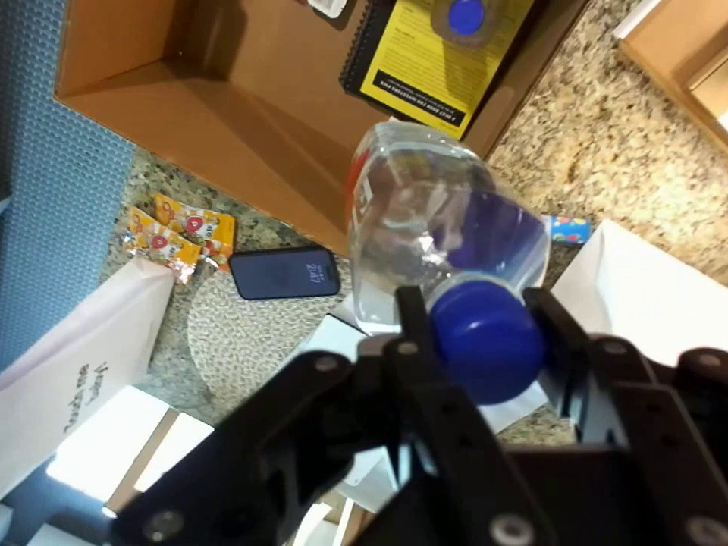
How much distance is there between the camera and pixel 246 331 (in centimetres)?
83.2

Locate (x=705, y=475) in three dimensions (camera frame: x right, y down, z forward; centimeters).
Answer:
(4.9, 2.9, 7.9)

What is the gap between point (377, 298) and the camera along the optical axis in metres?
0.205

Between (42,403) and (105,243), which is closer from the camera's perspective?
(42,403)

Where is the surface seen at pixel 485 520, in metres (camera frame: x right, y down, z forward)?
(0.016, 0.032, 0.071)

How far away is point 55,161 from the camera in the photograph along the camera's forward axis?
6.328 ft

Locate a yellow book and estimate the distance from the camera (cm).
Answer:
(420, 65), 65.6 cm

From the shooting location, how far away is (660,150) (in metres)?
0.698

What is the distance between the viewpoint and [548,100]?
2.283 ft

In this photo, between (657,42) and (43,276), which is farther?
(43,276)

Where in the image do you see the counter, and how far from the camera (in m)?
(610,143), 0.706 m

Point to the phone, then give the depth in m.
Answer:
[285,274], 0.755 m

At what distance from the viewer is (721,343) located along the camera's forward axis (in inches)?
22.41

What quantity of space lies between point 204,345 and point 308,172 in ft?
1.180

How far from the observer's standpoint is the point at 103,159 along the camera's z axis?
6.205 ft

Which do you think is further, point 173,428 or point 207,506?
point 173,428

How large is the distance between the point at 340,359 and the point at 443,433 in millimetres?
37

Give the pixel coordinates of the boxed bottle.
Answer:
(468, 19)

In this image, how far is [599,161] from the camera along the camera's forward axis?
72.1 centimetres

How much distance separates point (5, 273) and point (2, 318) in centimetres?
25.6

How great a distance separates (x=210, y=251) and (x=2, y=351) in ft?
7.367
